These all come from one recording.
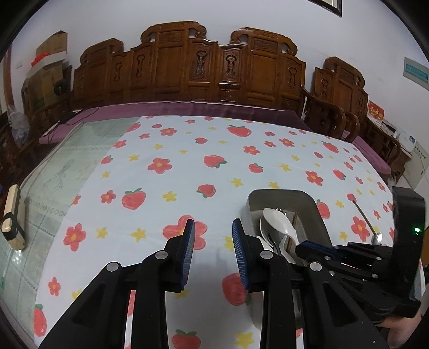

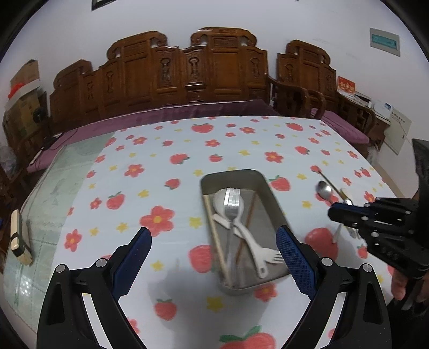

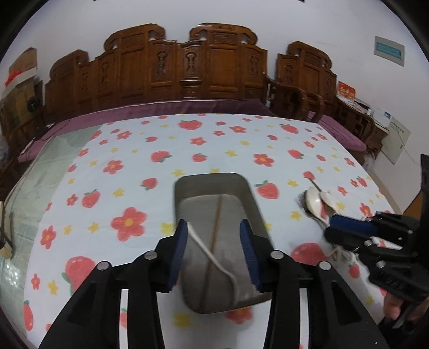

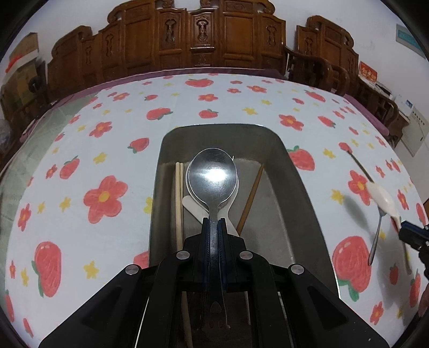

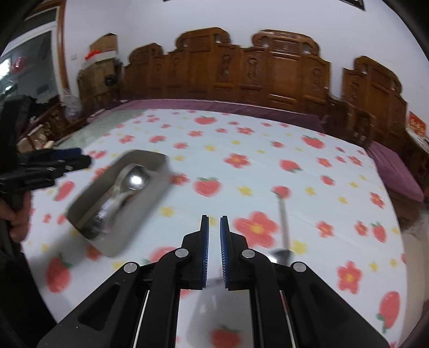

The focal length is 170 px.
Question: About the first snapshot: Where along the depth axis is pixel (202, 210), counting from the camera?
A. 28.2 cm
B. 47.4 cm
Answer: A. 28.2 cm

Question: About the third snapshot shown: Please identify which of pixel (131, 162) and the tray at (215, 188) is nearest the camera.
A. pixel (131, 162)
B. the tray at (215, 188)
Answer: B. the tray at (215, 188)

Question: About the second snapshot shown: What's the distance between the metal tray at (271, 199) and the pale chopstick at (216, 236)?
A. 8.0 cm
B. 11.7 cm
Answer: B. 11.7 cm

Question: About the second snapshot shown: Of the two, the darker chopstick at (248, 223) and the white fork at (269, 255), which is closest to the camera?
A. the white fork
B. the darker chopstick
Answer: A. the white fork

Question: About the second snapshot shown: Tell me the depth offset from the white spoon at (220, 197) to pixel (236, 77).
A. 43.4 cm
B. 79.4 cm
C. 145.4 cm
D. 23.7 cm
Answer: B. 79.4 cm

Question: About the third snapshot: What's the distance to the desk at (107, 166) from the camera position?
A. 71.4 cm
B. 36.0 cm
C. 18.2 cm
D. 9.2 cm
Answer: B. 36.0 cm

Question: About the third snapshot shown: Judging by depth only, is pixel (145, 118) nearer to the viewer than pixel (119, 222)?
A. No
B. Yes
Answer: A. No

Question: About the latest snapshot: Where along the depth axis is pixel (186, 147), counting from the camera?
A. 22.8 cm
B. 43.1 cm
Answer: B. 43.1 cm

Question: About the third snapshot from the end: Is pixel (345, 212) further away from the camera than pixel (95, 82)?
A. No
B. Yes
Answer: A. No

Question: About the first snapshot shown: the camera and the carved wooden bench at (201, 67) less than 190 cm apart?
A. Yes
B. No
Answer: A. Yes

